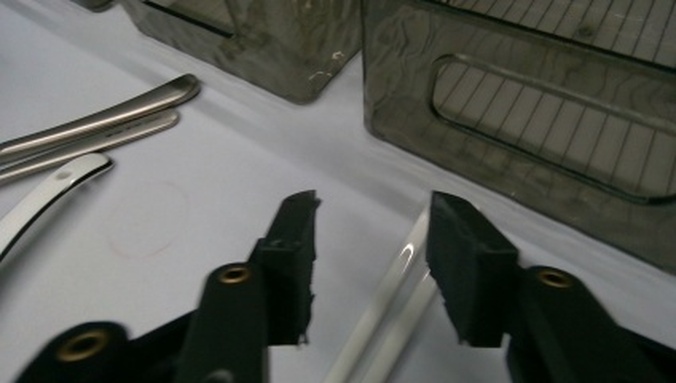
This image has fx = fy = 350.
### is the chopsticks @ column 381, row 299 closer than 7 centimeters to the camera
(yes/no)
No.

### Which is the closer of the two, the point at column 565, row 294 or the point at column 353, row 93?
Pretty sure it's the point at column 565, row 294.

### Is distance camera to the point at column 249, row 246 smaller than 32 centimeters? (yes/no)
Yes.

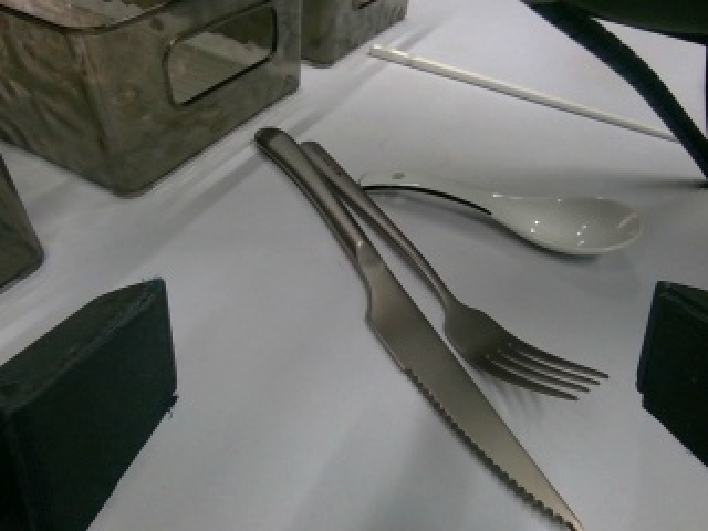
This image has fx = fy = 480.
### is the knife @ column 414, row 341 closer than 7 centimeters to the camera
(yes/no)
No.

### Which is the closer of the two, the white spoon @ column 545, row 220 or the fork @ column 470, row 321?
Pretty sure it's the fork.

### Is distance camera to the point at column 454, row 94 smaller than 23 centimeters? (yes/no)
No.

